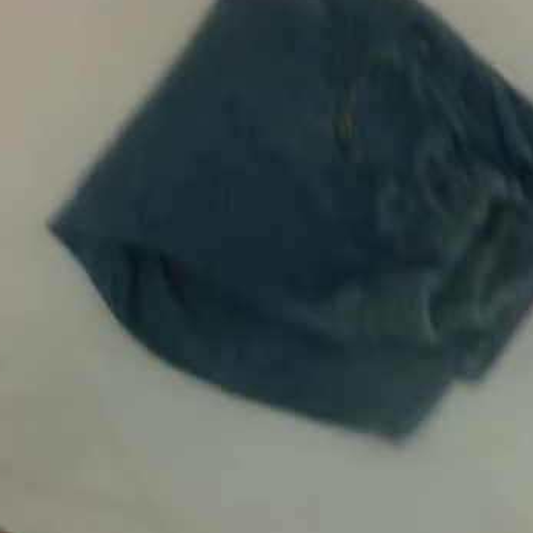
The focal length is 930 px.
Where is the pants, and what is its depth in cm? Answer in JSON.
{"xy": [334, 206], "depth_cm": 58.1}
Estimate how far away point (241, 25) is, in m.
0.62
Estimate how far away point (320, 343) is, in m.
0.56
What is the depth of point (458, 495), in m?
0.54
